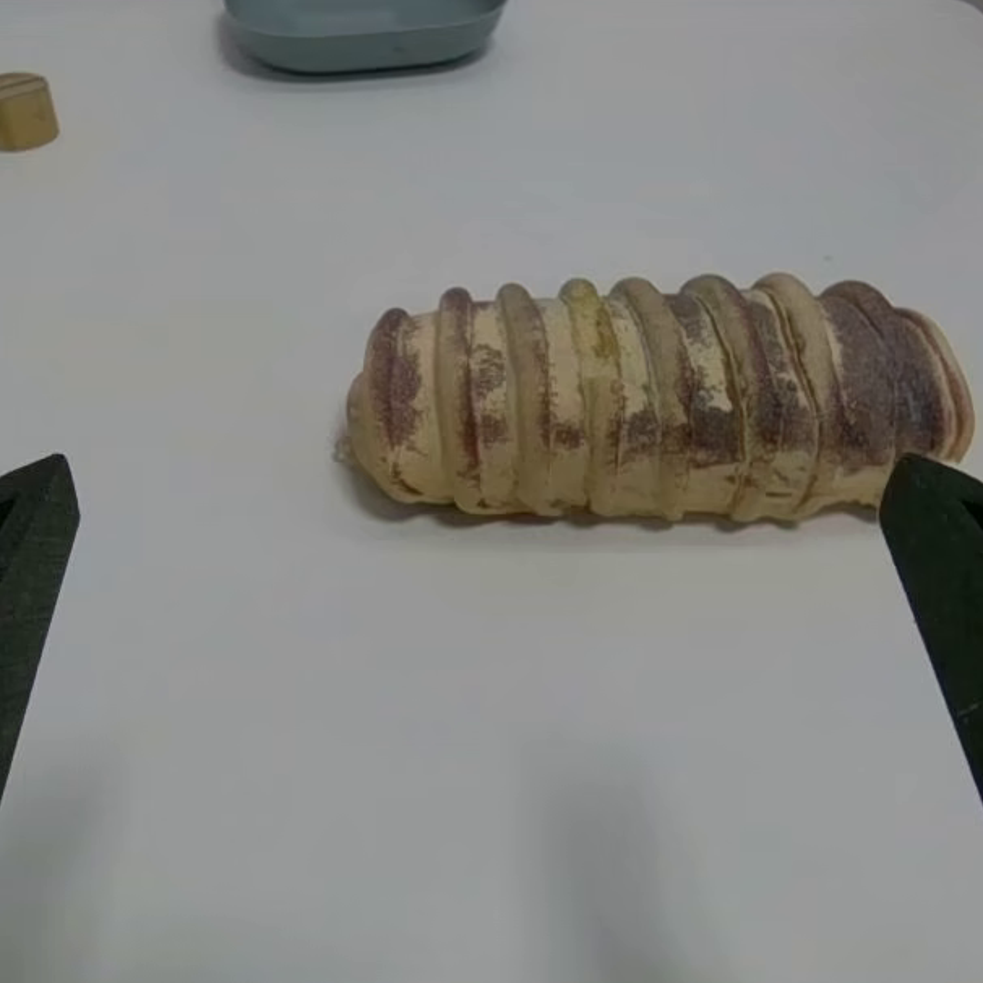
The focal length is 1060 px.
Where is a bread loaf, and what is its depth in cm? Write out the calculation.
Location: (711, 399)
Endpoints: (658, 288), (663, 515)
Span in pixels = sqrt((663 - 658)^2 + (515 - 288)^2) = 227 px
True span: about 5.6 cm
Distance from the camera = focal length * true span / span in pixels = 1060 * 5.6 / 227 = 26.1 cm
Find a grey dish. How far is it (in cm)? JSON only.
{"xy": [351, 5], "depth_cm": 53.7}
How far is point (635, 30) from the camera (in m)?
0.52
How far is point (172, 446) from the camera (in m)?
0.29
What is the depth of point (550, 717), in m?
0.22
